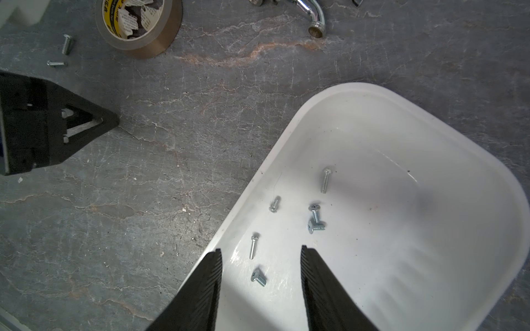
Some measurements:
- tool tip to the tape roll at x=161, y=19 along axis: 188 mm
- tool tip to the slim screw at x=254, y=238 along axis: 77 mm
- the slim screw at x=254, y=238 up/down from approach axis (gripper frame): 67 mm down
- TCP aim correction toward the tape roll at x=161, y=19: 114 mm to the left, 126 mm up
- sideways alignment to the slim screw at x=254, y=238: 8 mm to the left
